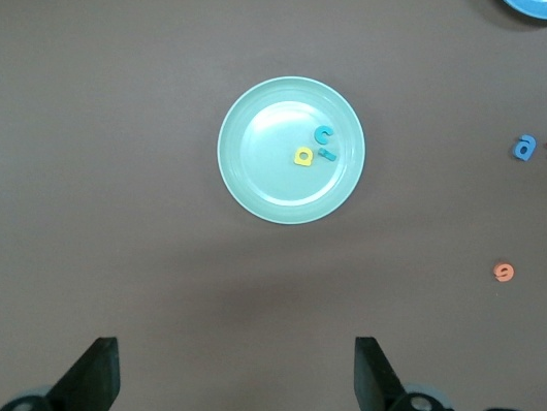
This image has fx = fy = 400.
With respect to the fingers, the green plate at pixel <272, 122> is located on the right.
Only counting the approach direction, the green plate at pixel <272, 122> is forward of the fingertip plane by 15.6 inches.
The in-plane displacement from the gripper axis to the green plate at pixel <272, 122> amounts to 0.9 inches right and 5.0 inches up.
